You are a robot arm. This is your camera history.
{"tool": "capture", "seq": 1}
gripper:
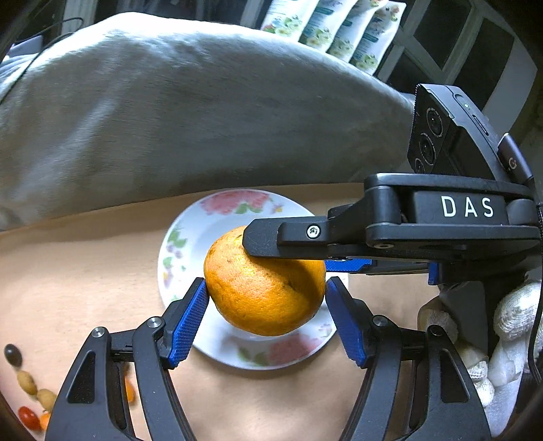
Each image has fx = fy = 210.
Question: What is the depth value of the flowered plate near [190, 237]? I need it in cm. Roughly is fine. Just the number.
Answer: 19

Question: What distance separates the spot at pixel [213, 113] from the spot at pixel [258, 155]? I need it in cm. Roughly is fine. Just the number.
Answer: 8

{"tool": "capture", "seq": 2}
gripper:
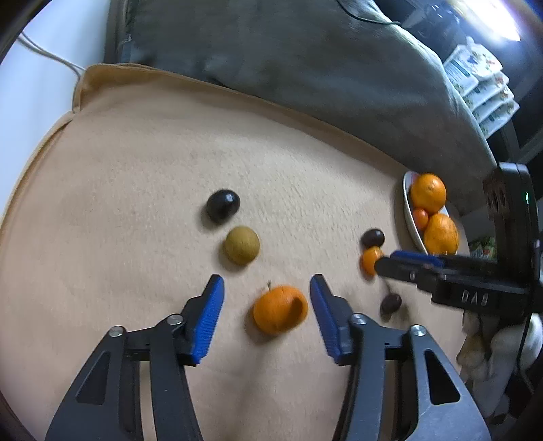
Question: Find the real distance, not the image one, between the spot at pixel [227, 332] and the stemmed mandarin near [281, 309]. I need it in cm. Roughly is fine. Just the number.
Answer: 4

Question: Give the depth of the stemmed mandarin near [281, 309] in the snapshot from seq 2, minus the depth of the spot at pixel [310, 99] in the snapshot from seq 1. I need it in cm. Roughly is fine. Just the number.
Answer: -5

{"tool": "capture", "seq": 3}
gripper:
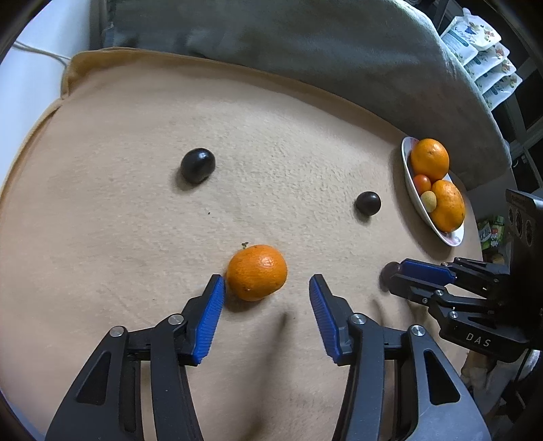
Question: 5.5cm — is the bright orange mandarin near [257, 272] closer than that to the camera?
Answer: No

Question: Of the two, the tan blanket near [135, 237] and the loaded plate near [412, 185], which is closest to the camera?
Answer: tan blanket

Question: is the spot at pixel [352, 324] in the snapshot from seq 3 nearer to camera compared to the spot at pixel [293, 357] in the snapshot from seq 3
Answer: Yes

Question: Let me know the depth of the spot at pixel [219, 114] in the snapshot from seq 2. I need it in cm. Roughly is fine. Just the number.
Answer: 21

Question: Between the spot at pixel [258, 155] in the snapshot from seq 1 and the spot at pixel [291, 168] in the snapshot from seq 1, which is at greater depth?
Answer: spot at pixel [291, 168] in the snapshot from seq 1

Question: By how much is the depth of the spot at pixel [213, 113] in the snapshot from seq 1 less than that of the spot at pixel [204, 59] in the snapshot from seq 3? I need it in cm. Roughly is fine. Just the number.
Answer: 4

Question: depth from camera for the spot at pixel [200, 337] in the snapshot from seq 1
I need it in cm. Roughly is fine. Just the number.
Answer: 14

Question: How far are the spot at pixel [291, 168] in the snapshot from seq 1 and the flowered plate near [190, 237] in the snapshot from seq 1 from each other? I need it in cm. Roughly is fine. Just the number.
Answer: 15

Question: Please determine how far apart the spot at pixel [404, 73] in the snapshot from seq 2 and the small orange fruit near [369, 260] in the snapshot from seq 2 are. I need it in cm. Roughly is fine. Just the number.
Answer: 23

